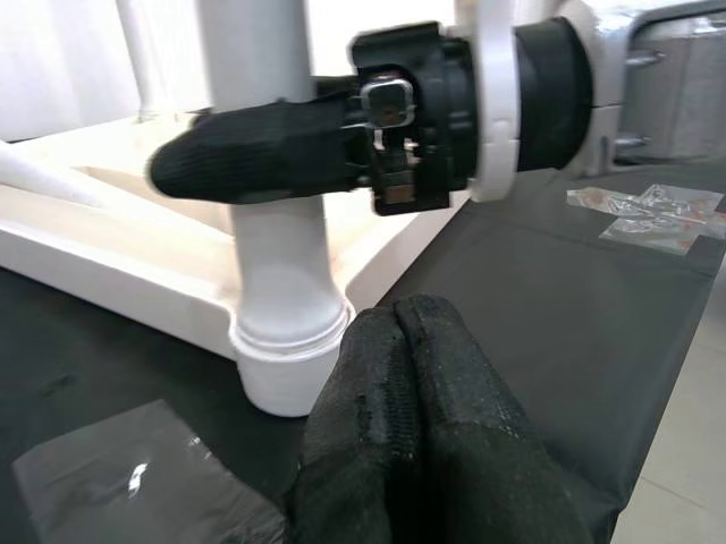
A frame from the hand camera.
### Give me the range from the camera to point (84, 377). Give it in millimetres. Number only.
233

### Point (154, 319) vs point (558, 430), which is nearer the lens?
point (558, 430)

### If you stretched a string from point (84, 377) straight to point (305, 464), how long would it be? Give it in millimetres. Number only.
219

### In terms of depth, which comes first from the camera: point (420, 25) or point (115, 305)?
point (420, 25)

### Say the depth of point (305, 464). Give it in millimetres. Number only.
63

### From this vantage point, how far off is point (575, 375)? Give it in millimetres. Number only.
234

